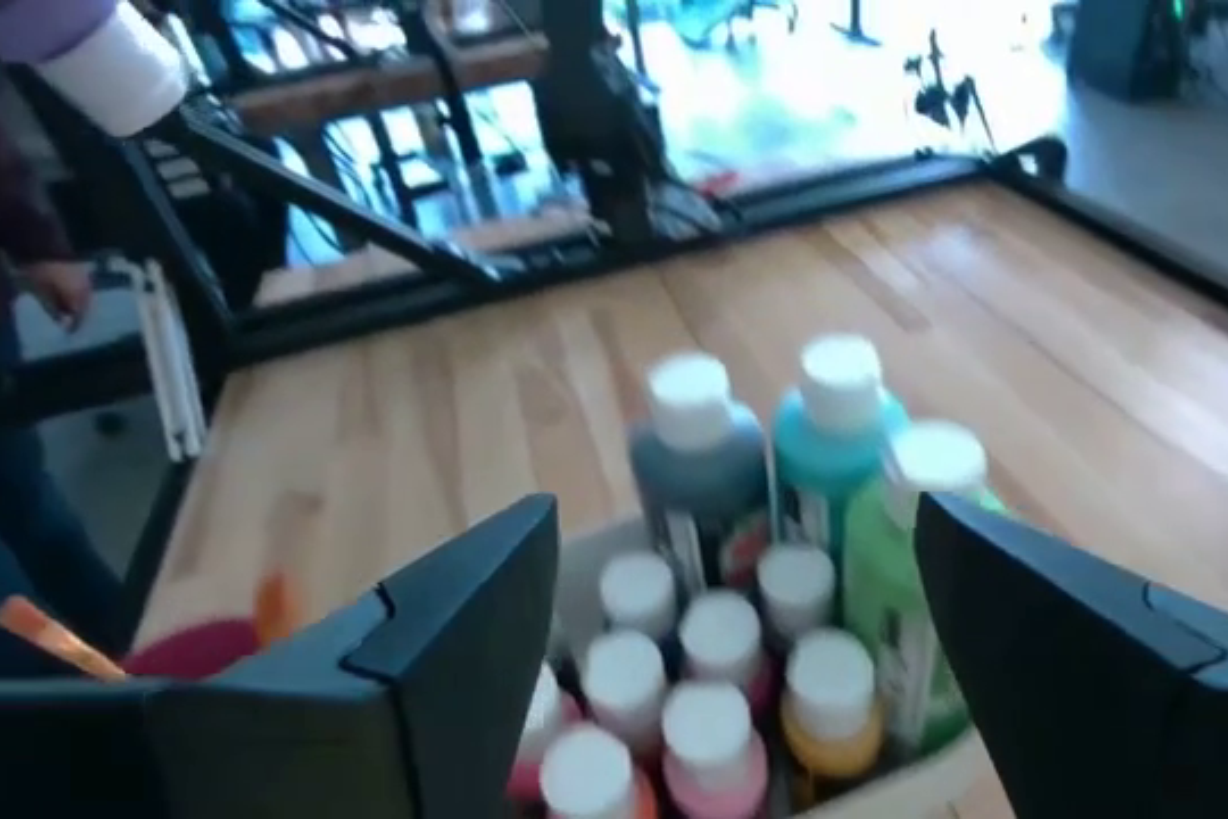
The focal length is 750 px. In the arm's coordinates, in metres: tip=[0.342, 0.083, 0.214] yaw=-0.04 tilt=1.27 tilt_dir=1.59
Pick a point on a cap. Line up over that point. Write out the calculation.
Cap: at (833, 672)
Where the gripper would land: below the image
Error right in the image ≈ 0.011 m
Error up in the image ≈ 0.056 m
Image right, in the arm's axes = (cos(yaw), sin(yaw)) = (cos(-0.04), sin(-0.04)) = (0.999, -0.040)
Image up, in the arm's axes = (-sin(yaw), cos(yaw)) = (0.040, 0.999)
Move = error right * image right + error up * image up = 0.011 * (0.999, -0.040) + 0.056 * (0.040, 0.999) = (0.013, 0.056) m
New position = tip + move = (0.342, 0.083) + (0.013, 0.056) = (0.355, 0.139) m
Length of the move = sqrt(0.013^2 + 0.056^2) = 0.057 m
Lined up to begin with (within 0.02 m)? 0.057 >= 0.02, so no
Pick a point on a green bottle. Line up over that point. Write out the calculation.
Green bottle: at (933, 462)
Where the gripper would land: below the image
Error right in the image ≈ 0.046 m
Error up in the image ≈ 0.079 m
Image right, in the arm's axes = (cos(yaw), sin(yaw)) = (cos(-0.04), sin(-0.04)) = (0.999, -0.040)
Image up, in the arm's axes = (-sin(yaw), cos(yaw)) = (0.040, 0.999)
Move = error right * image right + error up * image up = 0.046 * (0.999, -0.040) + 0.079 * (0.040, 0.999) = (0.049, 0.077) m
New position = tip + move = (0.342, 0.083) + (0.049, 0.077) = (0.391, 0.160) m
Length of the move = sqrt(0.049^2 + 0.077^2) = 0.091 m
Lined up to begin with (within 0.02 m)? 0.091 >= 0.02, so no
